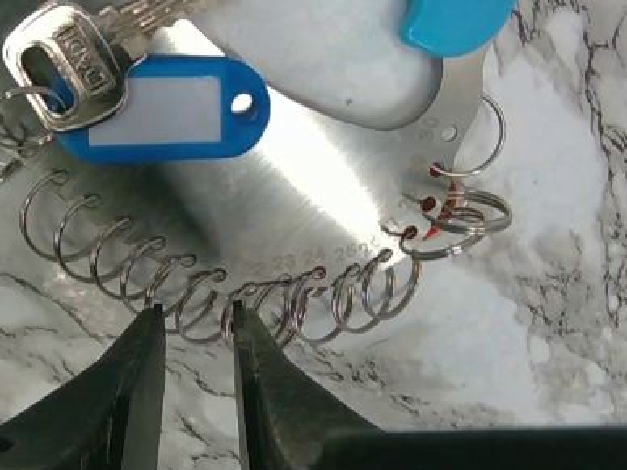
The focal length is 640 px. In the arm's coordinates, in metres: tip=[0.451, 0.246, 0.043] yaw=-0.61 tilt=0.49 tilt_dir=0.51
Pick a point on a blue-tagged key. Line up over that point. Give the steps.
Blue-tagged key: pixel (193, 107)
Spot straight below the gripper: (181, 276)
Gap right in the image: about 0.003 m
Gap up in the image: about 0.047 m
Image right, in the arm's axes = (cos(yaw), sin(yaw)) = (cos(-0.61), sin(-0.61)) = (0.820, -0.573)
Image up, in the arm's axes = (-sin(yaw), cos(yaw)) = (0.573, 0.820)
Move = gap right * image right + gap up * image up = 0.003 * (0.820, -0.573) + 0.047 * (0.573, 0.820) = (0.029, 0.037) m
Target = tip + move = (0.451, 0.246) + (0.029, 0.037) = (0.480, 0.283) m
Length of the move = sqrt(0.029^2 + 0.037^2) = 0.047 m
Lined up already (within 0.02 m)? 0.047 >= 0.02, so no
